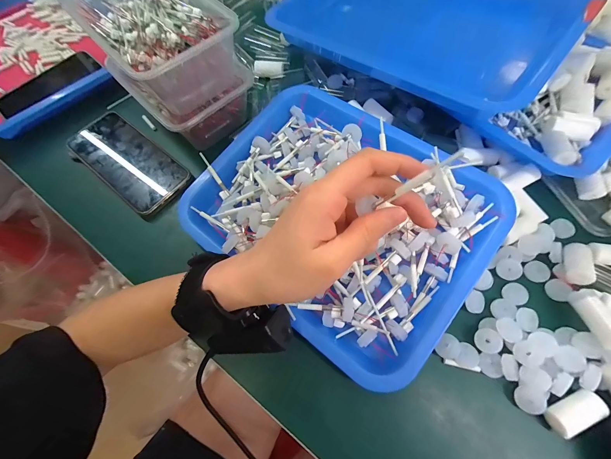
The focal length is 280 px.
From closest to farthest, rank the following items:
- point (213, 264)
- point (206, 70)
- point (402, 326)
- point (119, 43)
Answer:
point (213, 264) → point (402, 326) → point (119, 43) → point (206, 70)

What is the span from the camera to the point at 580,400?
0.739ft

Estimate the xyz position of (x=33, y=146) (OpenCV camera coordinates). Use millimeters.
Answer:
(-390, -119, 394)

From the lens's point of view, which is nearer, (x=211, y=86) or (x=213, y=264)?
(x=213, y=264)

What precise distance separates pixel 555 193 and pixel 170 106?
17.16 inches

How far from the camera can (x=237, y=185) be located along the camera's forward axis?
0.319 m

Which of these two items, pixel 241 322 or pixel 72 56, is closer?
pixel 241 322

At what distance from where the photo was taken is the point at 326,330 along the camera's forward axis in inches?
10.06

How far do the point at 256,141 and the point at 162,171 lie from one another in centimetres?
12.6

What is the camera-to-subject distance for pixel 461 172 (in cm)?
26.6

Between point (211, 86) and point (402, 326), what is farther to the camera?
point (211, 86)

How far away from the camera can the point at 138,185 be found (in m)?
0.329

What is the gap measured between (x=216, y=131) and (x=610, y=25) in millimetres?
521

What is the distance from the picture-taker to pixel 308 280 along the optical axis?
162 millimetres

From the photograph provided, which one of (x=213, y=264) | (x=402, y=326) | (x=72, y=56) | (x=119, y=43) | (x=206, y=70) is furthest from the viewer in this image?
(x=72, y=56)

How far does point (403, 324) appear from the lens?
247 mm

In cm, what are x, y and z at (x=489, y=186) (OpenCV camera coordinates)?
(17.3, -4.1, 26.0)

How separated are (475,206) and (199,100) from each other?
31.4 cm

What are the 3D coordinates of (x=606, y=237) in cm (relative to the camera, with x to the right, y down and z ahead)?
(31.0, 0.8, 28.5)

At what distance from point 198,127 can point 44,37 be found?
14.36 inches

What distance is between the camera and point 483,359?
0.821 feet

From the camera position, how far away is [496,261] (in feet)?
0.926

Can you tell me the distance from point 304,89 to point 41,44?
0.468 meters
